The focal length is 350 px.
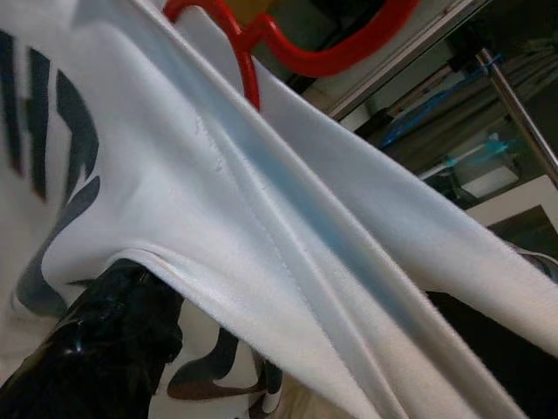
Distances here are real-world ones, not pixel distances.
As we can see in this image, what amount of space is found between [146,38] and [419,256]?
9.2 centimetres

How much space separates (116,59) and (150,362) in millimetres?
88

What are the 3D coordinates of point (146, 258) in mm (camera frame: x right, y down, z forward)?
(-28, 11, 75)

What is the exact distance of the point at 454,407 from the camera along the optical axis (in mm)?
71

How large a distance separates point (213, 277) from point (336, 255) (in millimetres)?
27

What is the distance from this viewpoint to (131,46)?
10.2cm

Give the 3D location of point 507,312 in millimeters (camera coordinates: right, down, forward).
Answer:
(46, 22, 70)

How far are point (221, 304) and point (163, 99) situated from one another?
63 mm

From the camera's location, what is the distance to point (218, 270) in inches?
3.03

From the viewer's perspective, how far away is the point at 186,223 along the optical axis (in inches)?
3.39

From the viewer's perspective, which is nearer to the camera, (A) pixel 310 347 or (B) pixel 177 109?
(A) pixel 310 347

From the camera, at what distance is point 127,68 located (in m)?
0.105

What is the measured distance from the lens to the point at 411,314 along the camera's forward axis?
0.231ft

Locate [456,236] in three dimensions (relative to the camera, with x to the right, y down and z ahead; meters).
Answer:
(0.037, 0.007, 0.073)

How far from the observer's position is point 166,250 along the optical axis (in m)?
0.080

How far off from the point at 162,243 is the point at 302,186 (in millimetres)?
36

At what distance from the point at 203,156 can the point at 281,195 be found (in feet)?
0.084

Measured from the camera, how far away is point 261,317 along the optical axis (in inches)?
2.84

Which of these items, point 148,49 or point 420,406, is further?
point 148,49

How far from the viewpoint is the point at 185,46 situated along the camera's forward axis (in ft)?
0.298
